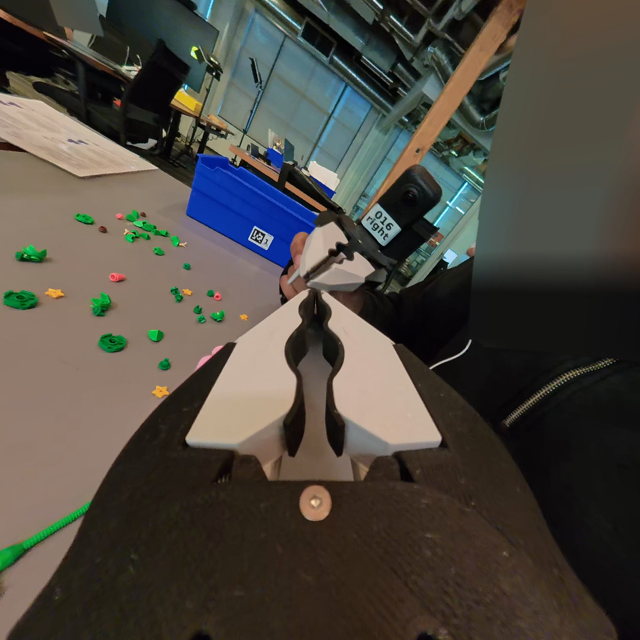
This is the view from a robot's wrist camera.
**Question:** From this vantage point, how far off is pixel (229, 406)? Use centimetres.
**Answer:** 7.3

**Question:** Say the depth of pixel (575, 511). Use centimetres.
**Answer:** 19.1

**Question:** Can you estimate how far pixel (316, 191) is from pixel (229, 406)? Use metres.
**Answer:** 1.734

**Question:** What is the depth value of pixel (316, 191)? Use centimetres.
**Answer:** 161.4

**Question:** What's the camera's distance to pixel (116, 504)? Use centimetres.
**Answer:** 5.3

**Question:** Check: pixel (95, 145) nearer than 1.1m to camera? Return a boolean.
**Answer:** True

